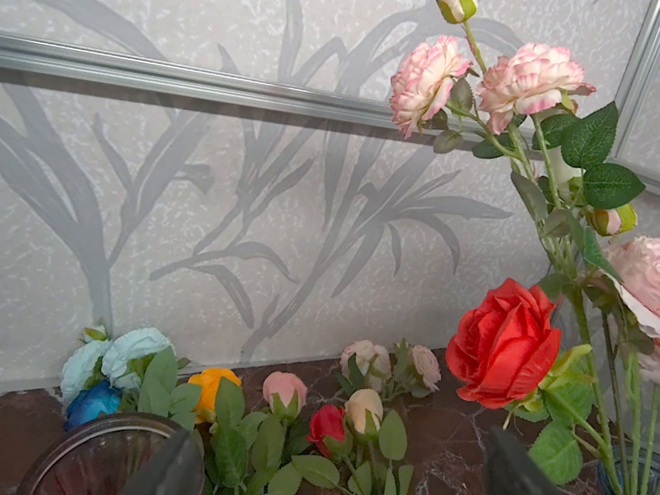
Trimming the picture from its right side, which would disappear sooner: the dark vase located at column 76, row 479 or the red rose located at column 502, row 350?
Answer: the red rose
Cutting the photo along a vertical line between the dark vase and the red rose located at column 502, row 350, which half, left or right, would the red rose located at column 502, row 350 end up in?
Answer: right
